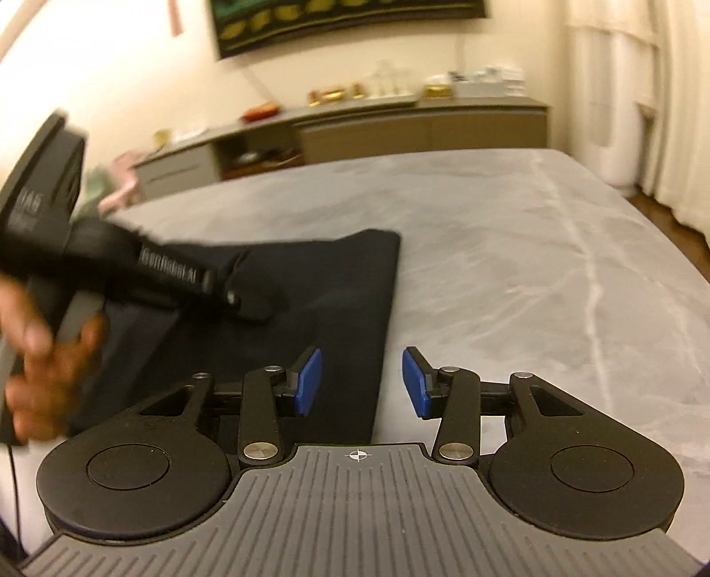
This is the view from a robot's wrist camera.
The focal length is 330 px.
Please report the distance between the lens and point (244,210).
0.49 m
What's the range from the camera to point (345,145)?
1.39 m
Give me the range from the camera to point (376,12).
1.19 m
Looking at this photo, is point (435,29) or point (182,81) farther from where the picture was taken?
point (182,81)
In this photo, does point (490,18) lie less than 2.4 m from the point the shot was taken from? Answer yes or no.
yes
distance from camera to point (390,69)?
1.36 m
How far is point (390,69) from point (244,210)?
1.30 m
